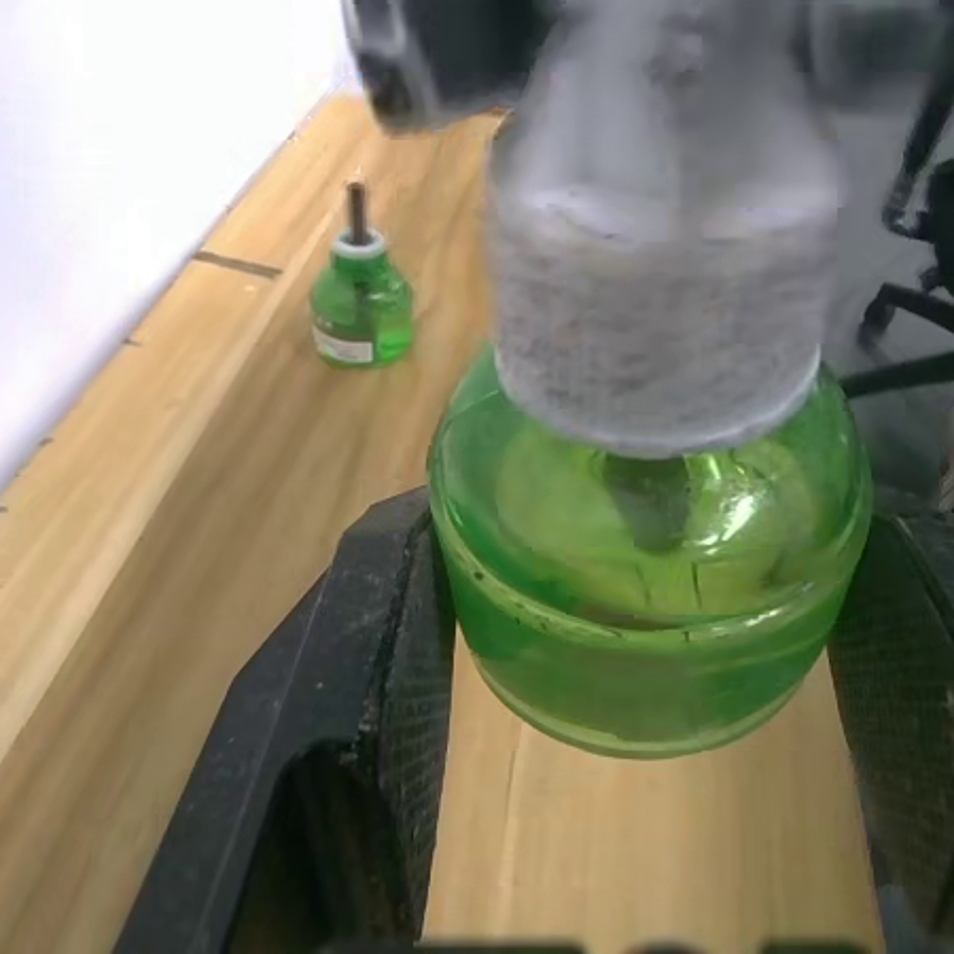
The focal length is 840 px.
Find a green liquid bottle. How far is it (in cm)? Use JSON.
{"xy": [645, 573], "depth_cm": 6.7}
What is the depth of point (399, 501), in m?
0.084
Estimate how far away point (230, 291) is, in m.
0.396
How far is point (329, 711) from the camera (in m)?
0.061
